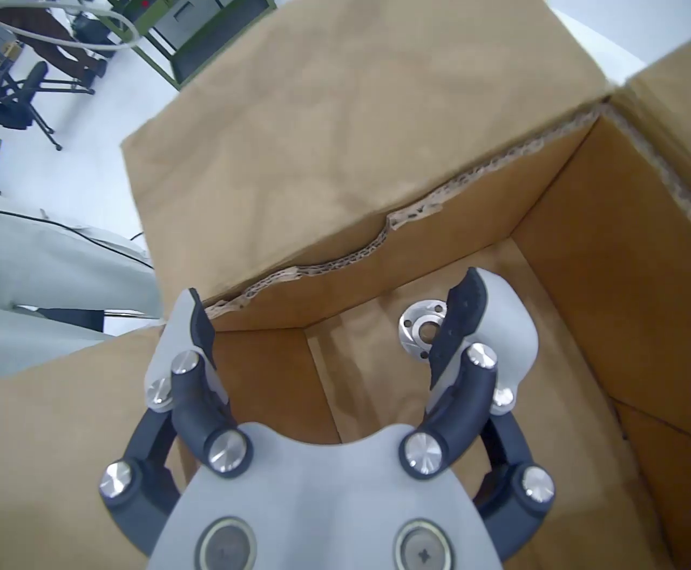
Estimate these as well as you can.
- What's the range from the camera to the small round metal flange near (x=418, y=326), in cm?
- Approx. 22cm
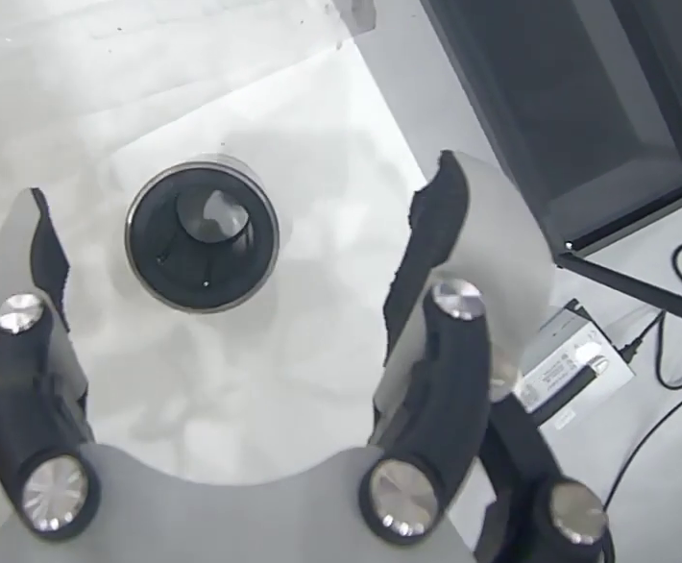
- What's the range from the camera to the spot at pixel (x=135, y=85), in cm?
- Approx. 18cm
